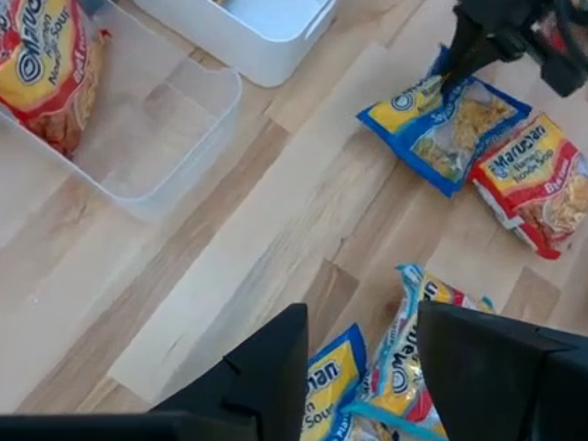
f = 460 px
When the packet at (438, 128) is dragged toward the photo's centre, which side of it leads, right or left? Answer: left
Facing the lens head-on, would the packet at (438, 128) be off to your right or left? Answer: left
